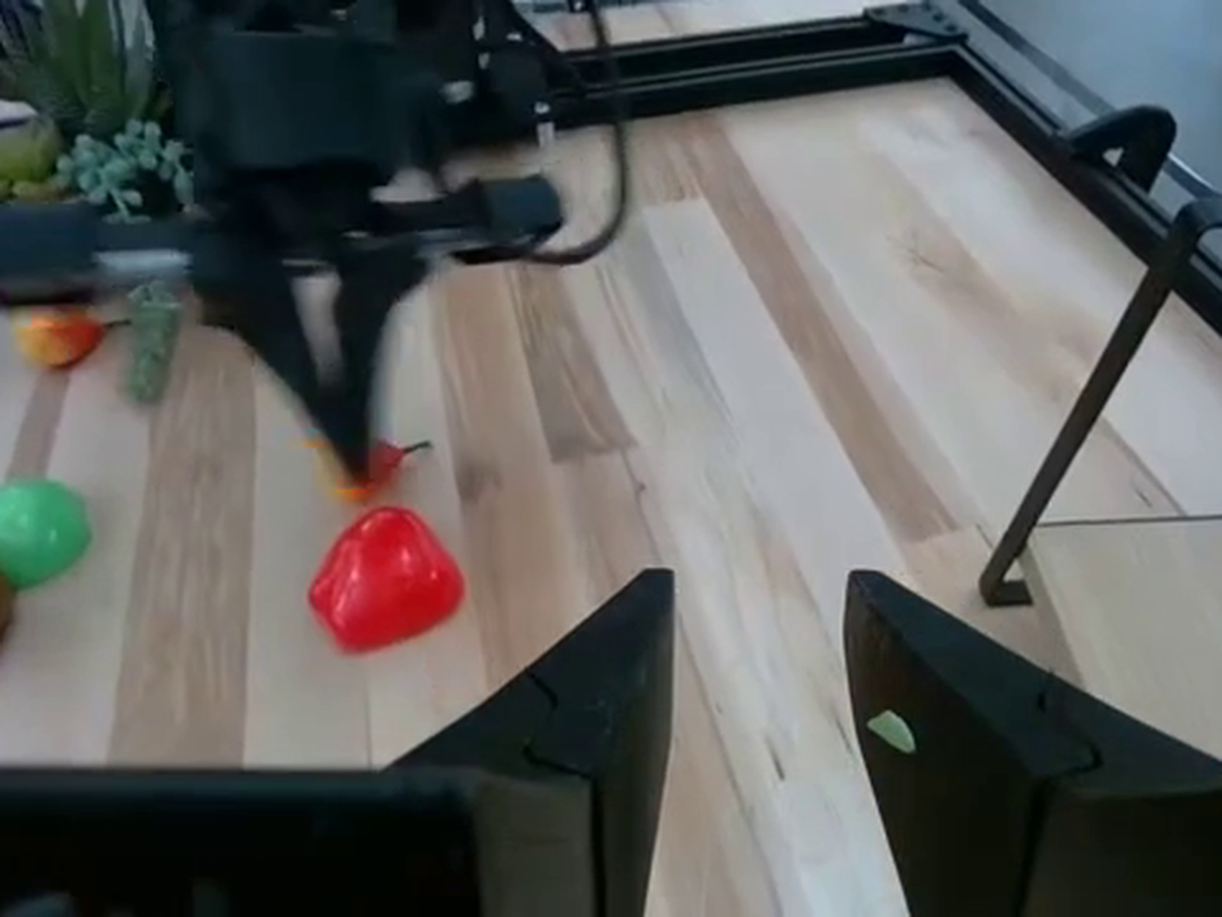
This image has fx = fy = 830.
### Teleop here, how wide is the red toy fruit located at 385,589 so I can set the jaws? Round it.
5cm

### Distance of the red toy fruit located at 385,589 from the lens? Round it.
31cm

